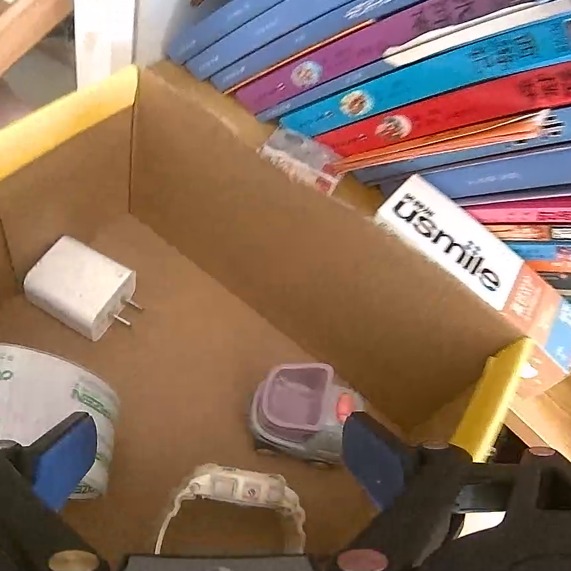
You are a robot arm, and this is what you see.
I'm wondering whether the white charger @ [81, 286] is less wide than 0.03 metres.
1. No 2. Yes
1.
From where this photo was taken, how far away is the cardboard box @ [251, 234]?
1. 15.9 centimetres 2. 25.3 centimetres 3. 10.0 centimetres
2.
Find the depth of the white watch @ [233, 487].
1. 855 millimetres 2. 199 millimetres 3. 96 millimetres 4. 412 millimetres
2.
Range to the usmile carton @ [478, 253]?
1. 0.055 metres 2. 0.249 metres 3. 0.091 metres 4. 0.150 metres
2.
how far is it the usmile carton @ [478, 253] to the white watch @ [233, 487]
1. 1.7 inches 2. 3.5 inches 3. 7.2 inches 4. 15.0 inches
3.
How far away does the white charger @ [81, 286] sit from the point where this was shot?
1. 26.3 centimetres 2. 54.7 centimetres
1.
